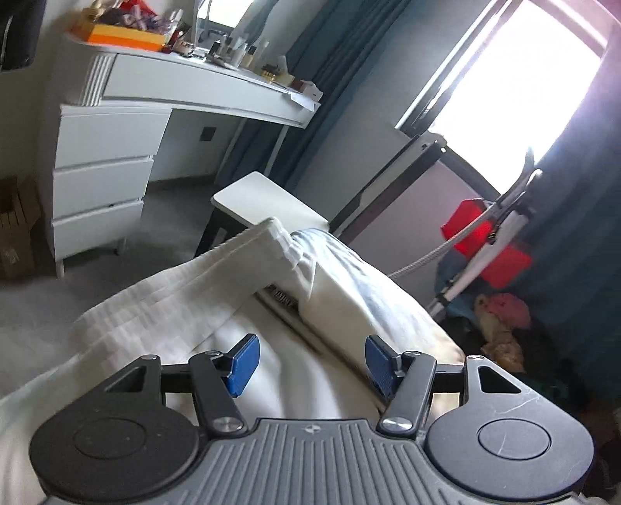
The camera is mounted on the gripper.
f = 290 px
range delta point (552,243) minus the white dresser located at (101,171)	39cm.
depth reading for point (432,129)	134cm.
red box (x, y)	(506,266)
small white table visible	Yep.
